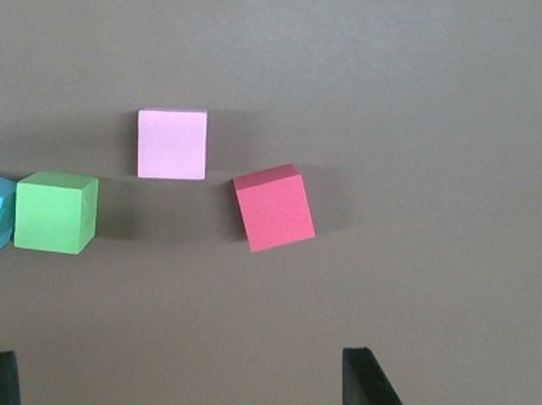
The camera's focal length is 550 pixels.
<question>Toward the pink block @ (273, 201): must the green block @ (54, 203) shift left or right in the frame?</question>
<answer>right</answer>
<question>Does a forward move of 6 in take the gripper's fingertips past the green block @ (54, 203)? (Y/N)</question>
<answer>N</answer>
